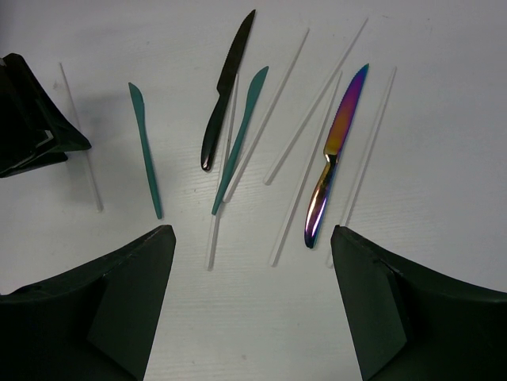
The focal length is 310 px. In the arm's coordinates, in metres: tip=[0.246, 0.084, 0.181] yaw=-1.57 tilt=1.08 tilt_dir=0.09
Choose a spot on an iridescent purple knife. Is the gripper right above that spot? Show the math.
Iridescent purple knife: pixel (337, 151)
Where the gripper would land: (284, 247)
Gap right in the image ≈ 0.059 m
Gap up in the image ≈ 0.100 m
Image right, in the arm's axes = (cos(yaw), sin(yaw)) = (cos(-1.57), sin(-1.57)) = (0.001, -1.000)
Image up, in the arm's axes = (-sin(yaw), cos(yaw)) = (1.000, 0.001)
Move = gap right × image right + gap up × image up = 0.059 × (0.001, -1.000) + 0.100 × (1.000, 0.001) = (0.100, -0.059) m
New position = tip + move = (0.246, 0.084) + (0.100, -0.059) = (0.346, 0.025) m
Length of the move = √(0.100² + (-0.059)²) = 0.116 m
Lined up (within 0.02 m)? 0.116 ≥ 0.02, so no
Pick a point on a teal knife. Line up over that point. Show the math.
Teal knife: pixel (145, 151)
Where the gripper would land: (284, 247)
Gap right in the image ≈ -0.164 m
Gap up in the image ≈ 0.115 m
Image right, in the arm's axes = (cos(yaw), sin(yaw)) = (cos(-1.57), sin(-1.57)) = (0.001, -1.000)
Image up, in the arm's axes = (-sin(yaw), cos(yaw)) = (1.000, 0.001)
Move = gap right × image right + gap up × image up = -0.164 × (0.001, -1.000) + 0.115 × (1.000, 0.001) = (0.115, 0.164) m
New position = tip + move = (0.246, 0.084) + (0.115, 0.164) = (0.361, 0.248) m
Length of the move = √(0.115² + 0.164²) = 0.200 m
Lined up to begin with (within 0.02 m)? 0.200 ≥ 0.02, so no
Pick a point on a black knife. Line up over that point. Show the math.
Black knife: pixel (228, 91)
Where the gripper would land: (284, 247)
Gap right in the image ≈ -0.062 m
Gap up in the image ≈ 0.182 m
Image right, in the arm's axes = (cos(yaw), sin(yaw)) = (cos(-1.57), sin(-1.57)) = (0.001, -1.000)
Image up, in the arm's axes = (-sin(yaw), cos(yaw)) = (1.000, 0.001)
Move = gap right × image right + gap up × image up = -0.062 × (0.001, -1.000) + 0.182 × (1.000, 0.001) = (0.182, 0.062) m
New position = tip + move = (0.246, 0.084) + (0.182, 0.062) = (0.428, 0.146) m
Length of the move = √(0.182² + 0.062²) = 0.192 m
Lined up to begin with (within 0.02 m)? 0.192 ≥ 0.02, so no
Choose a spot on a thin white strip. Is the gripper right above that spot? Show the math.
Thin white strip: pixel (90, 173)
Where the gripper would land: (284, 247)
Gap right in the image ≈ -0.238 m
Gap up in the image ≈ 0.092 m
Image right, in the arm's axes = (cos(yaw), sin(yaw)) = (cos(-1.57), sin(-1.57)) = (0.001, -1.000)
Image up, in the arm's axes = (-sin(yaw), cos(yaw)) = (1.000, 0.001)
Move = gap right × image right + gap up × image up = -0.238 × (0.001, -1.000) + 0.092 × (1.000, 0.001) = (0.092, 0.238) m
New position = tip + move = (0.246, 0.084) + (0.092, 0.238) = (0.338, 0.322) m
Length of the move = √(0.092² + 0.238²) = 0.255 m
Lined up (within 0.02 m)? 0.255 ≥ 0.02, so no
